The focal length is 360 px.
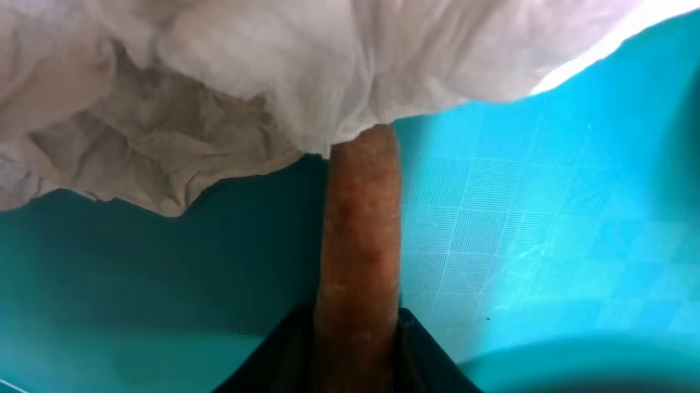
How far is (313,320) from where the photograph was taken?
0.09m

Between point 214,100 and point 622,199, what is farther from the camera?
point 622,199

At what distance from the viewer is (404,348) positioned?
73 millimetres

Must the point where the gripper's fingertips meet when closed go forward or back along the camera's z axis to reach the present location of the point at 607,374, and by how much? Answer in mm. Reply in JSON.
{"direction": "forward", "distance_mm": 22}

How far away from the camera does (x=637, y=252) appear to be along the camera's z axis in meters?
0.10

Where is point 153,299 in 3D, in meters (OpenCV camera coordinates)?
(-0.051, 0.027, 0.092)

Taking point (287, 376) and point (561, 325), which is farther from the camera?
point (561, 325)

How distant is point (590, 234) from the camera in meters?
0.09

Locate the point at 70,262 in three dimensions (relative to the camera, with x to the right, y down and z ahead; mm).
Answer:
(-68, 16, 85)

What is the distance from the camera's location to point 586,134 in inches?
3.19

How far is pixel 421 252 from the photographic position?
92 millimetres

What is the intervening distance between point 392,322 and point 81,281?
7.7 cm

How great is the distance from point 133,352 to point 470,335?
0.317 feet

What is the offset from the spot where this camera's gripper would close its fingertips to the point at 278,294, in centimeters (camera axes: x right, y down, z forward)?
(-1.8, -0.8, -0.1)

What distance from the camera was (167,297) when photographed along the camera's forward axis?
0.09m

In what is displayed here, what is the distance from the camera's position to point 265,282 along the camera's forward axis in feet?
0.30

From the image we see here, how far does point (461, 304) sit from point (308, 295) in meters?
0.04

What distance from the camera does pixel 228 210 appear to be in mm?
83

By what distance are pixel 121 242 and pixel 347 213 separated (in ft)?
0.18

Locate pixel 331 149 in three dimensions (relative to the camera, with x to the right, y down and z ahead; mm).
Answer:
(-4, -10, 73)

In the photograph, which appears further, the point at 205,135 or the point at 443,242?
the point at 443,242

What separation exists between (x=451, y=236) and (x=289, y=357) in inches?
1.90

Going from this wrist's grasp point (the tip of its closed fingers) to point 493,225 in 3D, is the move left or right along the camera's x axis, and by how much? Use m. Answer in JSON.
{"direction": "right", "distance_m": 0.037}

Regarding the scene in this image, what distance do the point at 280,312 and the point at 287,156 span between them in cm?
4.6

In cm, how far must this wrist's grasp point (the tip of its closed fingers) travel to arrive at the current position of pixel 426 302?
2.2
